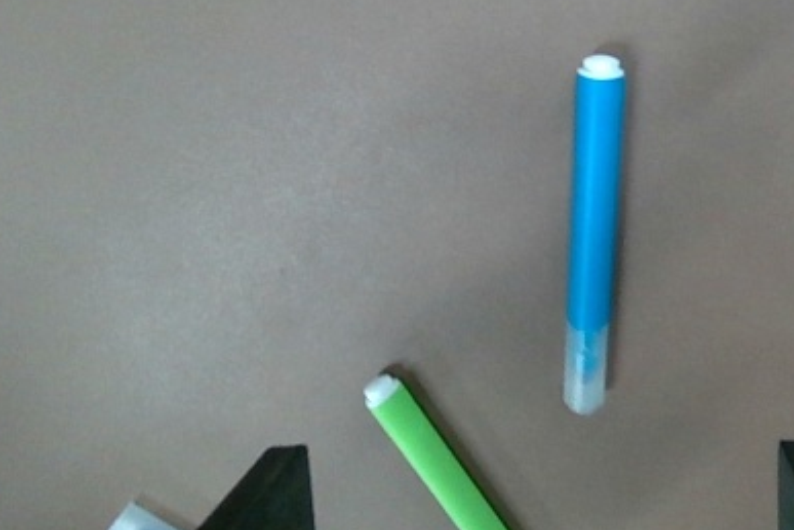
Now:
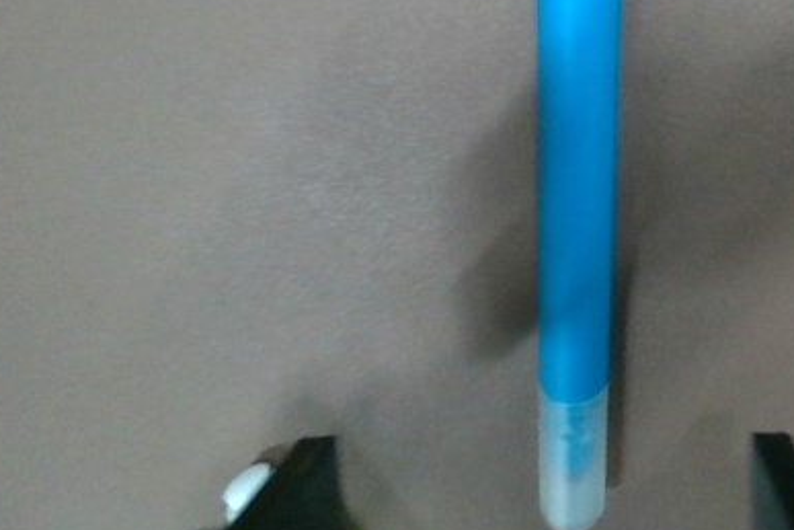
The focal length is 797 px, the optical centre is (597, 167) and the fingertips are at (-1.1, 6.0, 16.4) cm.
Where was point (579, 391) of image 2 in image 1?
[592, 324]
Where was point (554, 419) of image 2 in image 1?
[575, 341]
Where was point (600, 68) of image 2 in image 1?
[610, 144]
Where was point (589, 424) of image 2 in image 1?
[597, 345]
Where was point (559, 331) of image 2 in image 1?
[580, 290]
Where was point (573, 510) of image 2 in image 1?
[585, 400]
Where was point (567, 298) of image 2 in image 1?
[586, 269]
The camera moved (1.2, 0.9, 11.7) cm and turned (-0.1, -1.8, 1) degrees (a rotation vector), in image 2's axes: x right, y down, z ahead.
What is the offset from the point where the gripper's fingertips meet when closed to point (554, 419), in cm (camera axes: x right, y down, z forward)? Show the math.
Match in image 1: (575, 341)
Lens distortion: small
Without the rotation = (575, 341) rotated by (0.1, 1.8, -1) degrees = (603, 340)
Shift in y = 340 - 419 = -79 px
Pixels from centre = 340 - 167 = 173 px
Depth = (focal length * move down - pixels from centre * move ahead) / shift = (797 * 0.9 - 173 * 11.7) / (-79) = (717.3 - 2024.1) / (-79) = -1306.8 / (-79) = 16.5 cm
Right of the camera = (x - centre x) * depth / focal length = (554 - 597) * 16.5 / 797 = -0.9 cm
Down from the camera = (y - centre y) * depth / focal length = (419 - 167) * 16.5 / 797 = 5.2 cm
From the fingertips = (right, down, depth) - fingertips = (-0.9, 5.2, 16.5) - (-1.1, 6.0, 16.4) = (0.2, -0.8, 0.1) cm
Between the fingers? yes
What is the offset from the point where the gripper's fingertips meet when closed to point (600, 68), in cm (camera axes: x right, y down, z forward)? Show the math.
Match in image 1: (610, 144)
Lens distortion: small
Without the rotation = (610, 144) rotated by (0.1, 1.8, -1) degrees = (635, 142)
Shift in y = 142 - 68 = 74 px
Pixels from centre = 142 - 167 = -25 px
Depth = (focal length * move down - pixels from centre * move ahead) / shift = (797 * 0.9 - (-25) * 11.7) / 74 = (717.3 - (-292.5)) / 74 = 1009.8 / 74 = 13.6 cm
Right of the camera = (x - centre x) * depth / focal length = (600 - 597) * 13.6 / 797 = 0.1 cm
Down from the camera = (y - centre y) * depth / focal length = (68 - 167) * 13.6 / 797 = -1.7 cm
From the fingertips = (right, down, depth) - fingertips = (0.1, -1.7, 13.6) - (-1.1, 6.0, 16.4) = (1.2, -7.7, -2.8) cm
Between the fingers? no
